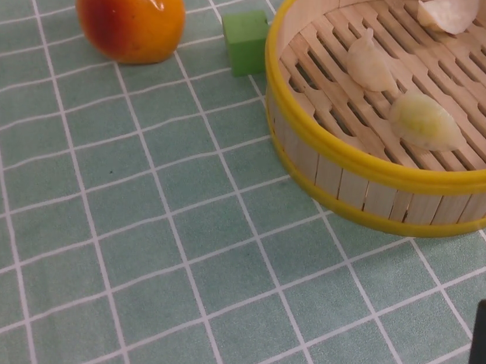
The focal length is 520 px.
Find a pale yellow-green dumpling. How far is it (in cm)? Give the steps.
Pixel: (422, 123)
Edge pixels: (392, 105), (464, 143)
Size in the image = √((464 − 392)² + (143 − 105)²) = 81 px
Physical size ≈ 5.7 cm
Depth = focal length × physical size ÷ size in the image = 520 × 5.7 ÷ 81 = 36.6 cm
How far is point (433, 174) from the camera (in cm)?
30.6
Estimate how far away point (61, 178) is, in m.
0.37
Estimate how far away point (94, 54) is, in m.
0.44
